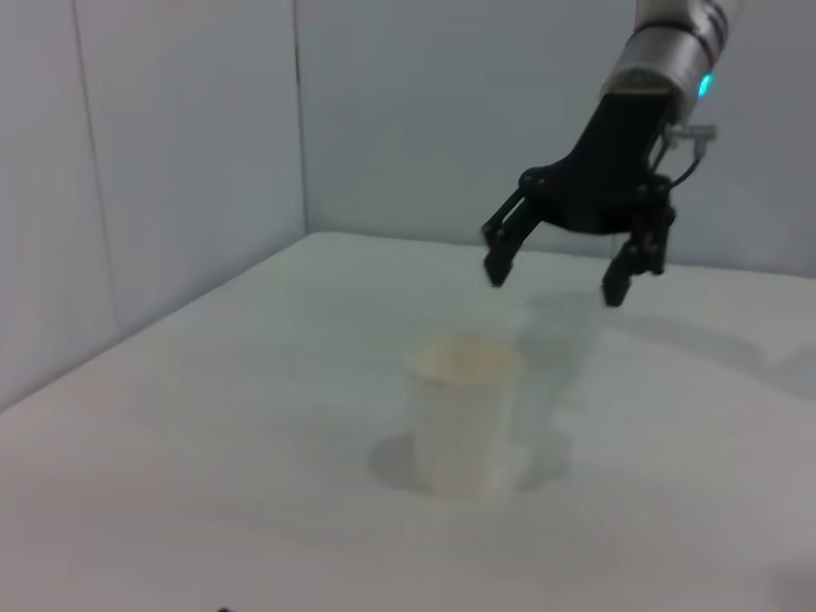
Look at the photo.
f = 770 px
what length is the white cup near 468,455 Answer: 3.8 inches
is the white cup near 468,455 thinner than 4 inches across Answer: yes
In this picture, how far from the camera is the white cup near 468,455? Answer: 17.3 inches
